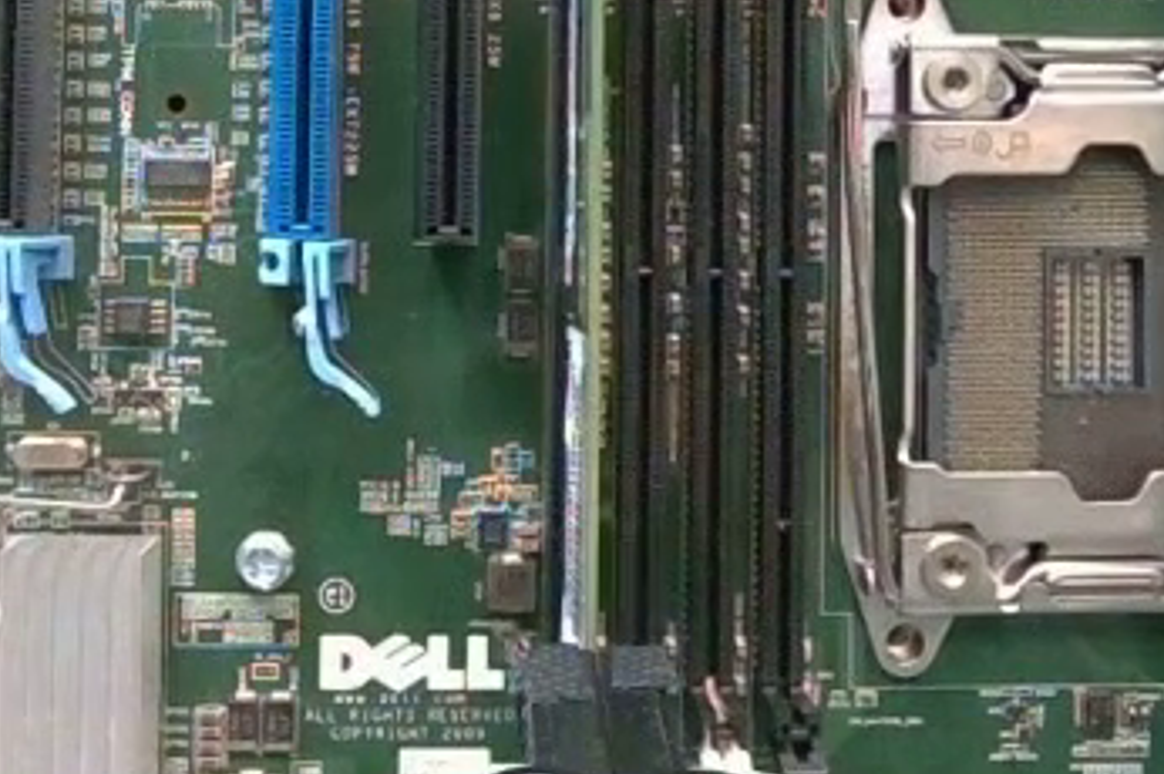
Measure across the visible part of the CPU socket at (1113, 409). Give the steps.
Actual span ≈ 8.4 cm
Edges: (1113, 38), (1113, 610)
Apparent span = 610 - 38 = 572 px
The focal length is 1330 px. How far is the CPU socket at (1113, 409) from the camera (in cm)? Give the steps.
Distance = focal length · actual span / apparent span = 1330 · 8.4 / 572 = 19.5 cm
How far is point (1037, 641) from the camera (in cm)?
19.6
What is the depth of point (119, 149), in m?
0.193
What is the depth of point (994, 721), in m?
0.195
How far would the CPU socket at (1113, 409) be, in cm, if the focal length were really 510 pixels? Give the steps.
Distance = focal length · actual span / apparent span = 510 · 8.4 / 572 = 7.5 cm
